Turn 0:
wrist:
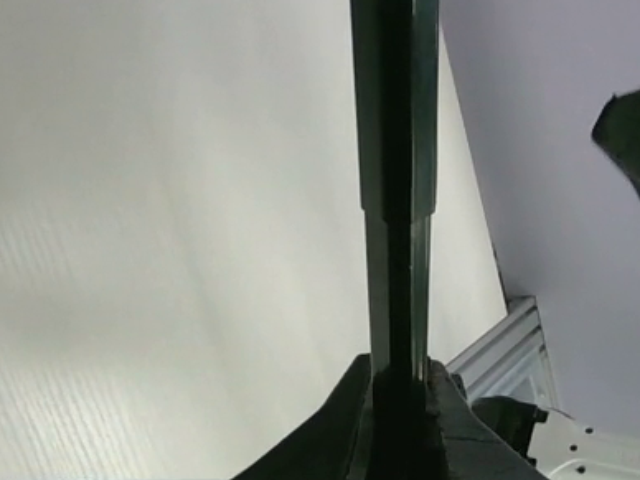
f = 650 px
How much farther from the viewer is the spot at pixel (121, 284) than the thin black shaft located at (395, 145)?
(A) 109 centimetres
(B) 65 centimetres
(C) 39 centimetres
C
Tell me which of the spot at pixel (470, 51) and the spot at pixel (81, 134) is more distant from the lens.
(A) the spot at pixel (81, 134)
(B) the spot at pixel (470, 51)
B
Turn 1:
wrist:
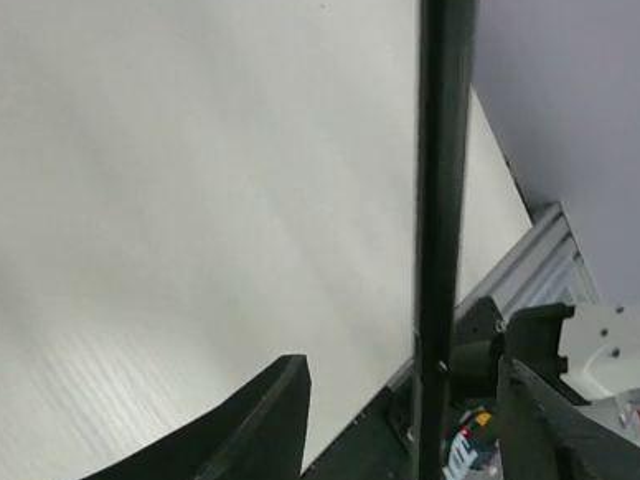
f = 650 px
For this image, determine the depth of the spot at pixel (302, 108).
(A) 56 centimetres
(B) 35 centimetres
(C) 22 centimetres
A
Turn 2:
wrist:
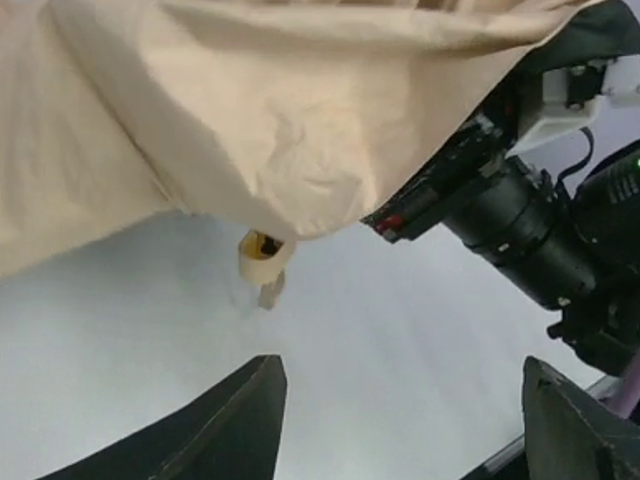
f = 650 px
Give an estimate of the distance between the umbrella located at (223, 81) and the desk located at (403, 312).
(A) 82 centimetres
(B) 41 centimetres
B
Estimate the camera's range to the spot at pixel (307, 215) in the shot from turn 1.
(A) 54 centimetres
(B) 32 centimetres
A
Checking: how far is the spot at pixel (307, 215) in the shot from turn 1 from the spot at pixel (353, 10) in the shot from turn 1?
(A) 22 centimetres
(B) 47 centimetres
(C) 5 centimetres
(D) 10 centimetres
A
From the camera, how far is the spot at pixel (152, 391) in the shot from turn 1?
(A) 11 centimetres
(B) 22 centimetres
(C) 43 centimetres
C
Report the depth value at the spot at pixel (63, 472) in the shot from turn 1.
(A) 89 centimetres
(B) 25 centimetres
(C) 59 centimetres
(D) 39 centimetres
D
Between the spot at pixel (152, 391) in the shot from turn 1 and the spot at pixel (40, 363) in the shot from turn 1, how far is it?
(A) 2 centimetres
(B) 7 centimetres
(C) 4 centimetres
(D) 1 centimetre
B
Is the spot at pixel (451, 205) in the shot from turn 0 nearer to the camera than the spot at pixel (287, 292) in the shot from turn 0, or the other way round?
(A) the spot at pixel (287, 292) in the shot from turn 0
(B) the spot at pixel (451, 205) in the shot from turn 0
A
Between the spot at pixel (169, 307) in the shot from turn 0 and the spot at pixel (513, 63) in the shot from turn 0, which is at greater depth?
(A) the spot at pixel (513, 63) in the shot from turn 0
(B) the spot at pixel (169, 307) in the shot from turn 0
A
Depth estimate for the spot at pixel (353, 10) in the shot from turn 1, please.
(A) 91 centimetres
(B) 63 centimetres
B
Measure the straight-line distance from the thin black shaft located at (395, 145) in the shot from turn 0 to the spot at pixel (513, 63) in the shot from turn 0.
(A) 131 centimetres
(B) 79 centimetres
B
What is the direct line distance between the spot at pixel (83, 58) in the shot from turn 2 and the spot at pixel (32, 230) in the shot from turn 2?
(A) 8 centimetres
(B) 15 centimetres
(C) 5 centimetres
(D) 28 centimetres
A
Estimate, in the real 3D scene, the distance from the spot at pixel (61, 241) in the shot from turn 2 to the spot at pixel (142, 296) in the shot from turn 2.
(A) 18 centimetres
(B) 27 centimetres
A
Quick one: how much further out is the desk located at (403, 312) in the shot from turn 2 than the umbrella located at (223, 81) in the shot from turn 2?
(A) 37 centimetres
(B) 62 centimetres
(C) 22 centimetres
A
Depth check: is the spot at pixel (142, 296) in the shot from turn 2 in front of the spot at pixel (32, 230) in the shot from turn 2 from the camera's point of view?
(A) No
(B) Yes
A
